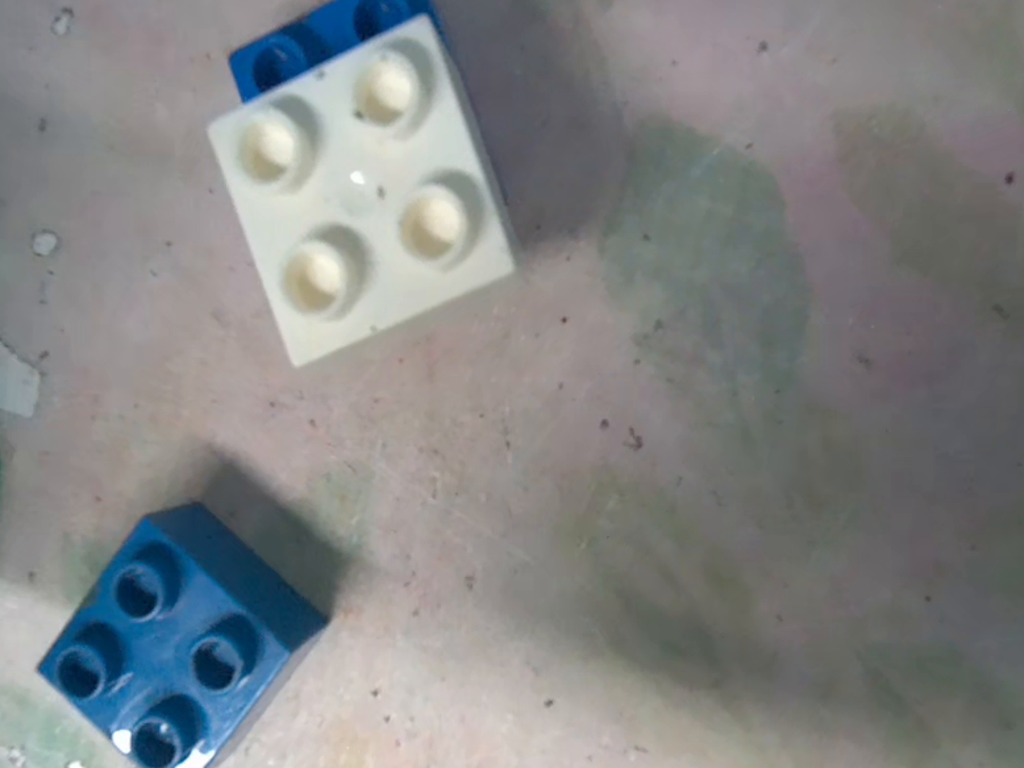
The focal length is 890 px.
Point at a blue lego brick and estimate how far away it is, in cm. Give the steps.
Location: (184, 640)
Endpoints: (100, 577), (257, 711)
Size in the image = √((257 − 100)² + (711 − 577)²) = 206 px
Real size ≈ 3.2 cm
Depth = focal length × real size / size in the image = 890 × 3.2 / 206 = 13.8 cm
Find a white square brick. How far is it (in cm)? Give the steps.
Location: (352, 162)
Endpoints: (246, 237), (480, 142)
Size in the image = √((480 − 246)² + (237 − 142)²) = 253 px
Real size ≈ 3.3 cm
Depth = focal length × real size / size in the image = 890 × 3.3 / 253 = 11.6 cm
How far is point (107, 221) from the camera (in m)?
0.161
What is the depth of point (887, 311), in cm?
14.3
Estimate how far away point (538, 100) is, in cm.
14.9
